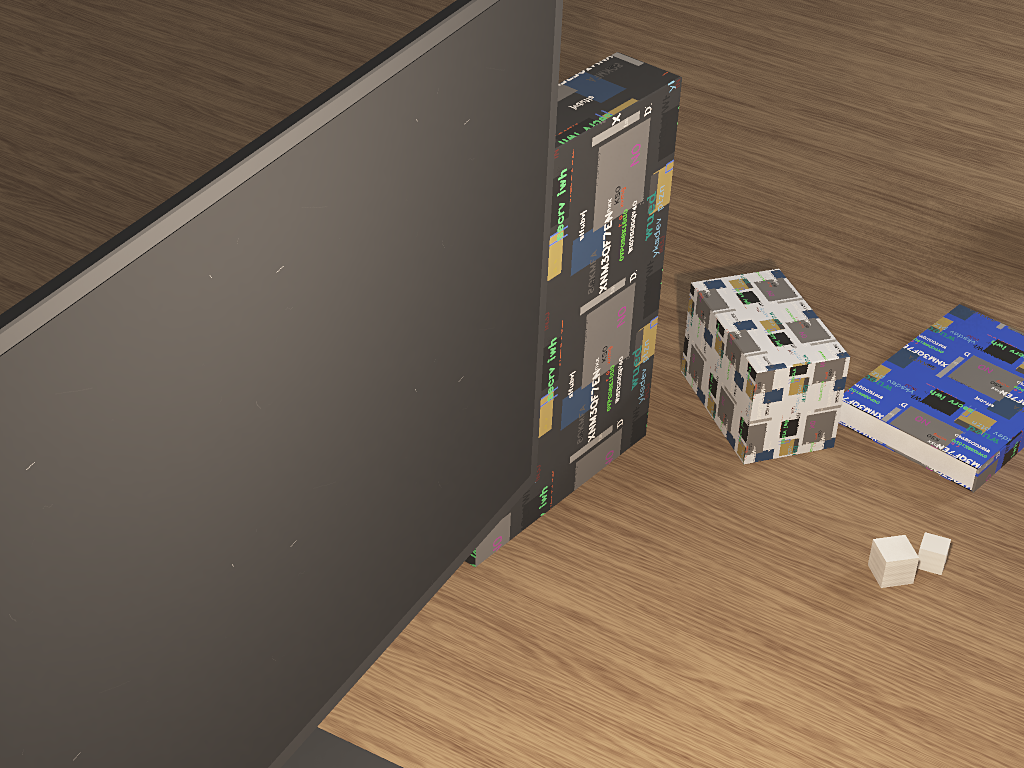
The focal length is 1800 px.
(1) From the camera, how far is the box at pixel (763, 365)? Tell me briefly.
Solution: Its depth is about 4.1 feet.
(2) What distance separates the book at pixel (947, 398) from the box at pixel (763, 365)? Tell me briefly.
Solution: Approximately 0.6 feet.
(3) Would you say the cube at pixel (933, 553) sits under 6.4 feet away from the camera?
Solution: yes
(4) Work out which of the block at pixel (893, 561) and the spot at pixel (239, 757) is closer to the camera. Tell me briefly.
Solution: It's the spot at pixel (239, 757).
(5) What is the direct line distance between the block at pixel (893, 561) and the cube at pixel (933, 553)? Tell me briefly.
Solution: Roughly 0.1 feet.
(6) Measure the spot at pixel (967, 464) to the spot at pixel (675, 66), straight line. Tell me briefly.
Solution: About 2.2 feet apart.
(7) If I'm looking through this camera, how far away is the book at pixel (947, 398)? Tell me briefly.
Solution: The book at pixel (947, 398) sits about 4.4 feet away.
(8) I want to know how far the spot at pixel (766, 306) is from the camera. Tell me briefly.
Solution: Its depth is about 4.3 feet.
